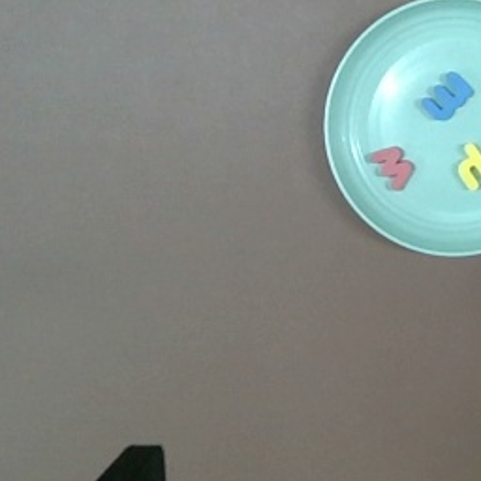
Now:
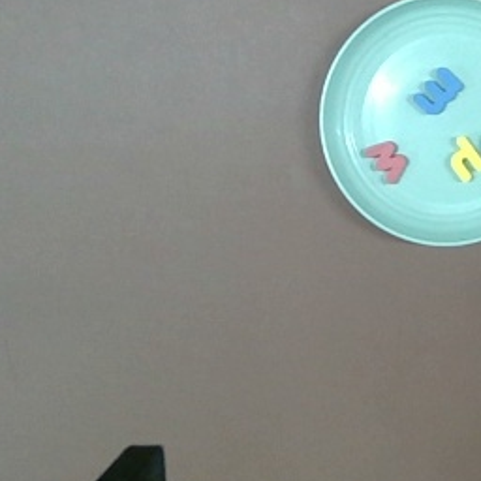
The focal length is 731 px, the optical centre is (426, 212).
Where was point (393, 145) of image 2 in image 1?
[399, 151]
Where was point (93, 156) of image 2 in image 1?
[91, 154]
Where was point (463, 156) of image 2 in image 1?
[471, 164]
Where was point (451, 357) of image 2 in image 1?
[454, 368]
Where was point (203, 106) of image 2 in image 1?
[205, 105]
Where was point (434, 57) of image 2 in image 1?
[444, 61]
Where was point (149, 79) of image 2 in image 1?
[150, 77]
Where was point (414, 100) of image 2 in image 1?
[422, 105]
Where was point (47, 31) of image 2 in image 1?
[46, 24]
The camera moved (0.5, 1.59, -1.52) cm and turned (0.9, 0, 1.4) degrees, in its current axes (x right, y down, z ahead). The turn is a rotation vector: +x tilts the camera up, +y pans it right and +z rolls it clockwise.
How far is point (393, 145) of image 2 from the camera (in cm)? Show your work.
Match in image 1: (399, 151)
Lens distortion: small
Corrected for the turn = (399, 151) rotated by (-0.9, 0, -1.4) degrees = (398, 163)
Shift in y = 163 - 145 = 18 px
Pixels from centre = 163 - 212 = -49 px
Depth = (focal length × move down - pixels from centre × move ahead) / shift = (731 × 1.59 - (-49) × (-1.52)) / 18 = (1162.29 - 74.48) / 18 = 1087.81 / 18 = 60.4 cm
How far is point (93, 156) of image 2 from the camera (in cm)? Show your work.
Match in image 1: (91, 154)
Lens distortion: small
Corrected for the turn = (91, 154) rotated by (-0.9, 0, -1.4) degrees = (90, 174)
Shift in y = 174 - 156 = 18 px
Pixels from centre = 174 - 212 = -38 px
Depth = (focal length × move down - pixels from centre × move ahead) / shift = (731 × 1.59 - (-38) × (-1.52)) / 18 = (1162.29 - 57.76) / 18 = 1104.53 / 18 = 61.4 cm
